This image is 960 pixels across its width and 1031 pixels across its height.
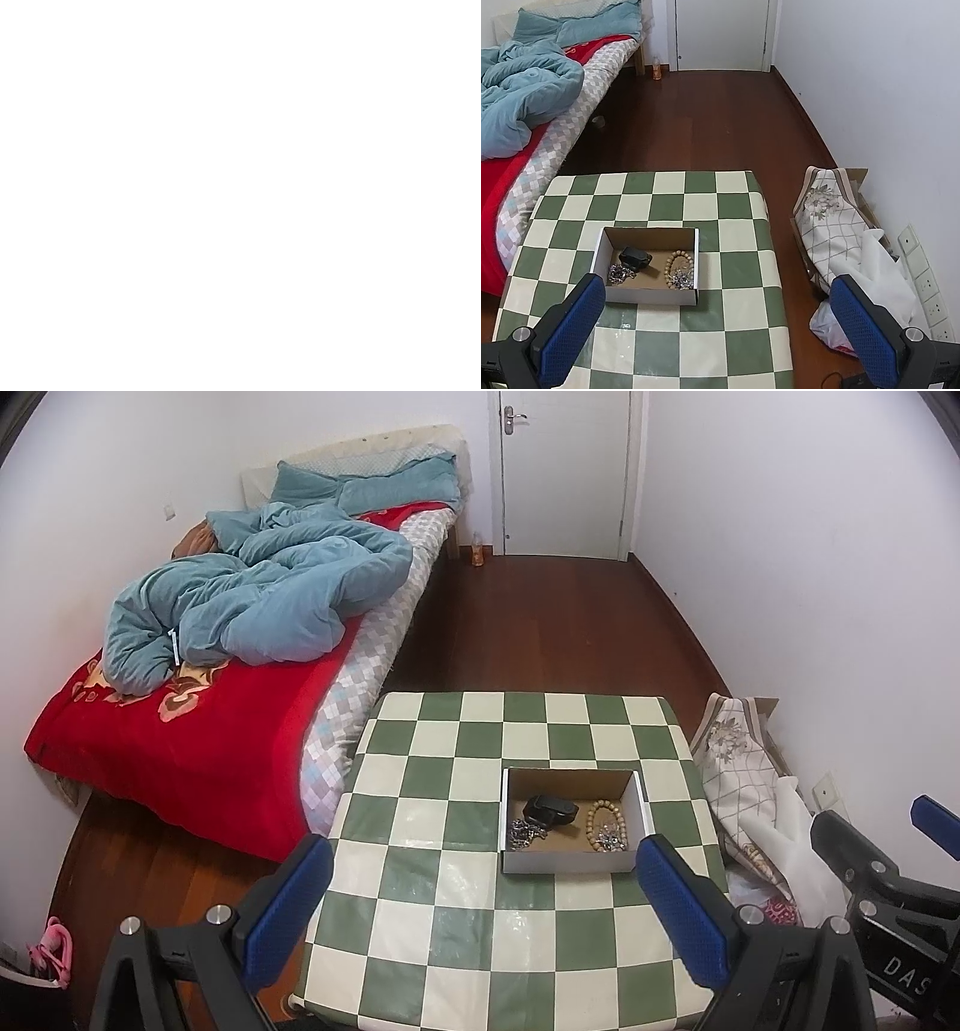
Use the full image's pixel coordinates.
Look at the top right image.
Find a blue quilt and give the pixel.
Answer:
(482, 111)

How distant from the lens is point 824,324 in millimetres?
761

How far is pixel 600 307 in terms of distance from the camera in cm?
9.9

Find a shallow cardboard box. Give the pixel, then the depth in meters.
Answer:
[648, 295], 0.413 meters

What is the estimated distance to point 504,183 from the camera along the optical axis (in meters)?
0.565

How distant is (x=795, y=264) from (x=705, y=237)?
0.598 metres

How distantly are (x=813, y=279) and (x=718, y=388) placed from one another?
0.580 meters

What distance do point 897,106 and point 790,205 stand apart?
26.07 inches

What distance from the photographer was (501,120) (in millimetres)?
561

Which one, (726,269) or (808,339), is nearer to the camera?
(726,269)

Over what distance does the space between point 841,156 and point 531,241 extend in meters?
1.325

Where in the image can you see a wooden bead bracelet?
[677, 261]

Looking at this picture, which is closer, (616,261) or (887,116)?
(616,261)

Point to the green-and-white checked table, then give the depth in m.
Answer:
[674,366], 0.369 m

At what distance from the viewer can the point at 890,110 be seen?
83.3 cm

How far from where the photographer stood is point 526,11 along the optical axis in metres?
1.528

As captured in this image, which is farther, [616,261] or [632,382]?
[616,261]

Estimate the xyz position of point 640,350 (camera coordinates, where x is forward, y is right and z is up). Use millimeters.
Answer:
(383, -133, -259)

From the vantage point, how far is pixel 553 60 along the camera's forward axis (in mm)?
856

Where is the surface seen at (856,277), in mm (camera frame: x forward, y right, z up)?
(669, 385, -234)

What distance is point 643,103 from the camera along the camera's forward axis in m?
1.872

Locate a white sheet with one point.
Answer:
[858,247]
